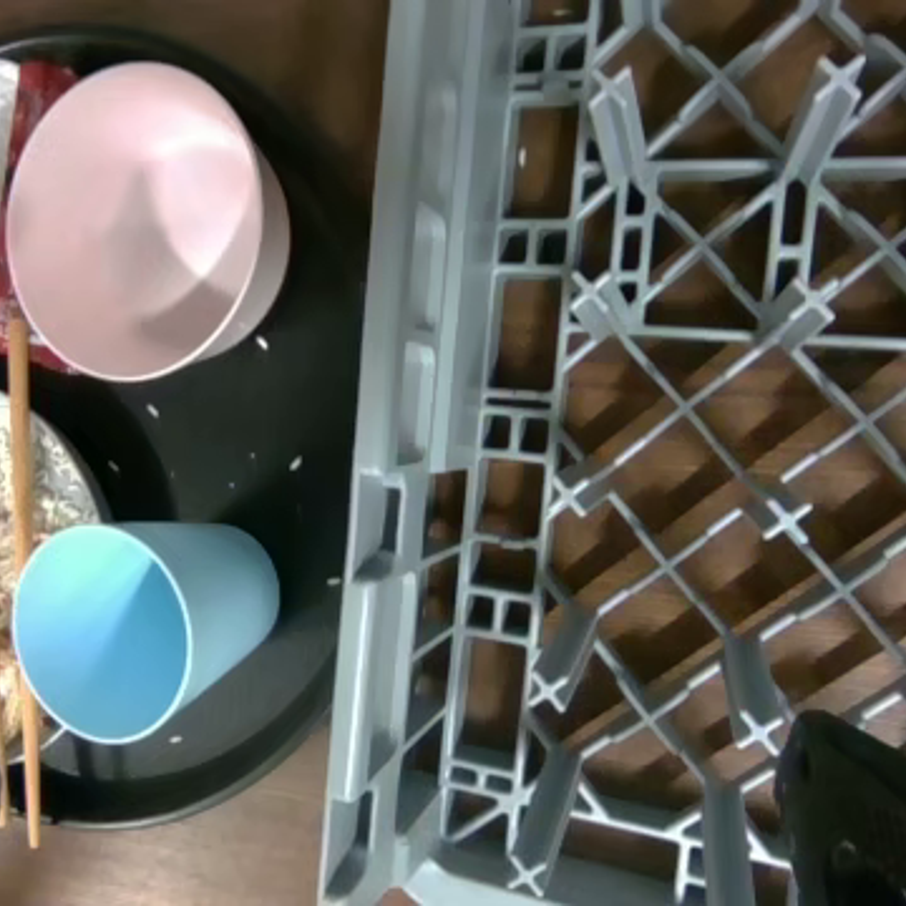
What's the vertical misalignment between the gripper heading and the bowl at (144, 230), seen in the wrist cam in cm?
Answer: I'd say 0.8 cm up.
From the camera, how far is the bowl at (144, 230) in cm?
Answer: 37.0 cm, roughly.
Where is the bowl at (144, 230) left-right relative to the gripper fingers, and how far in cm?
Answer: 10.7 cm to the left.
